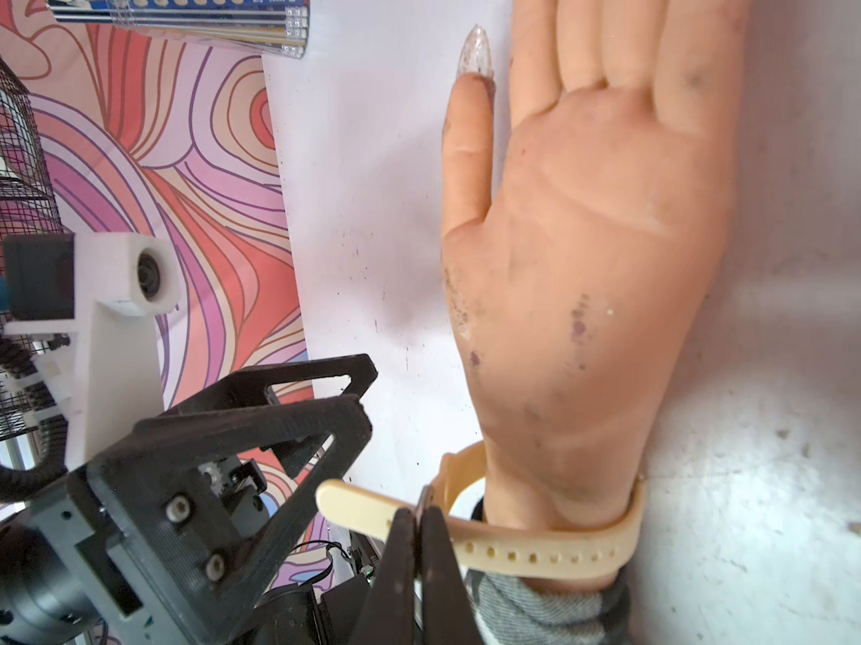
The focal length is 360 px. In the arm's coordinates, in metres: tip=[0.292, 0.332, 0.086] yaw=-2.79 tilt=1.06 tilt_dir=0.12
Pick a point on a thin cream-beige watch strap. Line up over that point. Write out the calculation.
Thin cream-beige watch strap: at (544, 553)
Spot straight below the gripper: (530, 483)
Offset right in the picture ≈ 0.012 m
Offset up in the picture ≈ -0.012 m
Picture right, in the arm's axes = (cos(yaw), sin(yaw)) = (cos(-2.79), sin(-2.79)) = (-0.939, -0.344)
Picture up, in the arm's axes = (-sin(yaw), cos(yaw)) = (0.344, -0.939)
Move = offset right × picture right + offset up × picture up = 0.012 × (-0.939, -0.344) + (-0.012) × (0.344, -0.939) = (-0.015, 0.007) m
Target = tip + move = (0.292, 0.332) + (-0.015, 0.007) = (0.277, 0.339) m
Length of the move = √((-0.015)² + 0.007²) = 0.017 m
Lined up before moving (within 0.02 m)? 0.017 < 0.02, so yes
